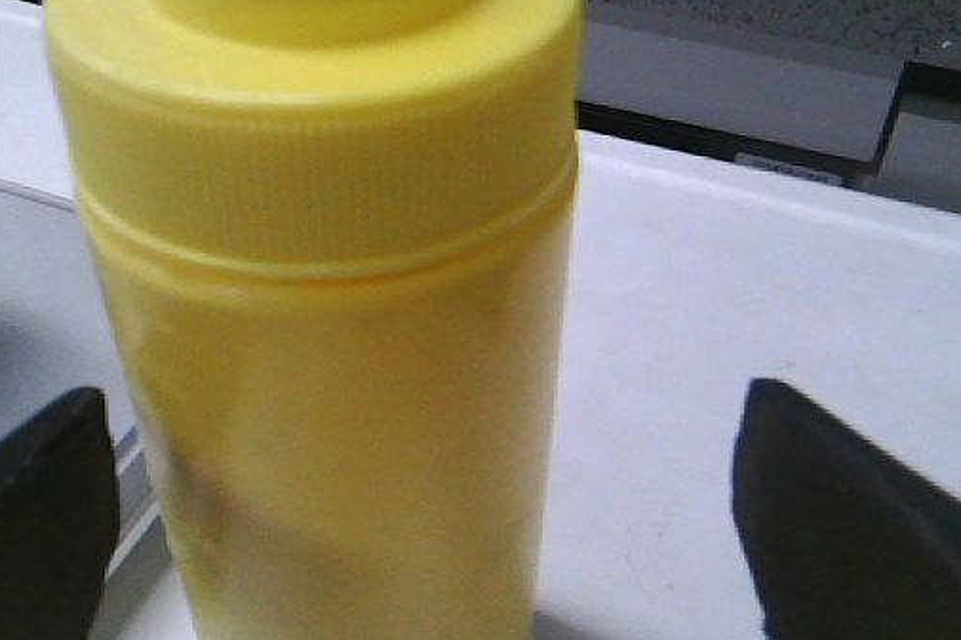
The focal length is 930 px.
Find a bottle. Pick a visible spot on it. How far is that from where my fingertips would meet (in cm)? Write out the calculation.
Where the fingertips would meet: at (448, 456), depth ~ 11.7 cm
Bottle: at (313, 63), depth ~ 9.0 cm
Forward = object depth - fingertip depth = 9.0 - 11.7 = -2.7 cm
Right of the fingertips ~ -1.4 cm
Down from the fingertips ~ -4.5 cm
Straight-line distance = sqrt(forward**2 + right**2 + down**2) = sqrt((-2.7)**2 + (-1.4)**2 + (-4.5)**2) = 5.4 cm
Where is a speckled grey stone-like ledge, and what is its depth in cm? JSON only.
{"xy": [960, 10], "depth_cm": 29.7}
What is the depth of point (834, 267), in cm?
31.8
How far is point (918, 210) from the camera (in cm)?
34.3
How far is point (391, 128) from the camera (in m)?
0.088
